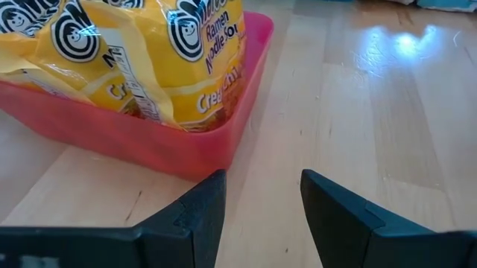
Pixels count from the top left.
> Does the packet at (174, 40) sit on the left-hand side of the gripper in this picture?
yes
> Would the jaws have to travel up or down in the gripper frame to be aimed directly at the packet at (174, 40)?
up
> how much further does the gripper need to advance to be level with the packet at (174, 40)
roughly 0.6 centimeters
